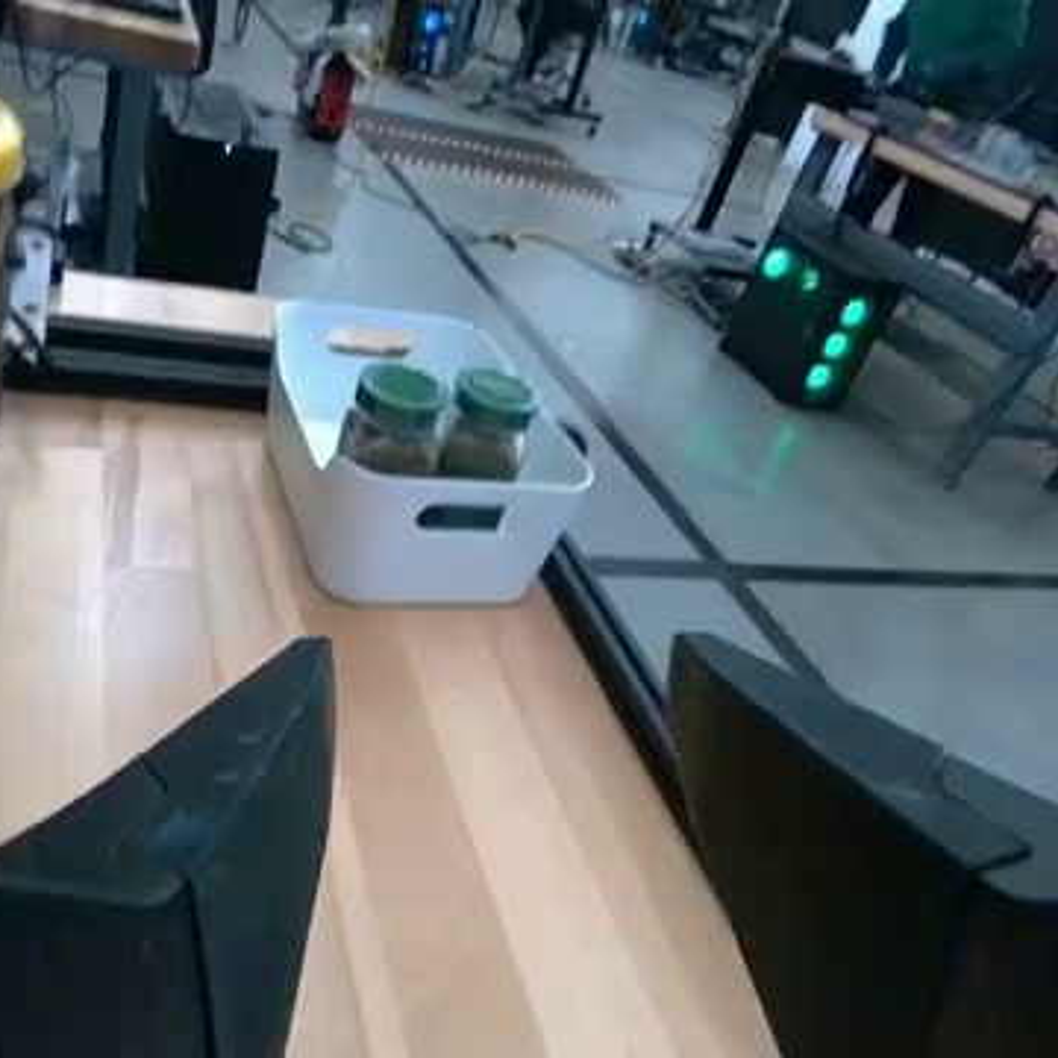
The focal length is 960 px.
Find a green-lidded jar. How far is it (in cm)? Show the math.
Location: (498, 401)
Edges: (479, 477), (503, 371)
Span in the image = √((503 - 479)² + (477 - 371)²) = 109 px
Real span ≈ 5.5 cm
Depth = focal length · real span / span in the image = 960 · 5.5 / 109 = 48.4 cm
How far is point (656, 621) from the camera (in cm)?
208.0
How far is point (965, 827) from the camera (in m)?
0.064
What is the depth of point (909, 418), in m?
3.631
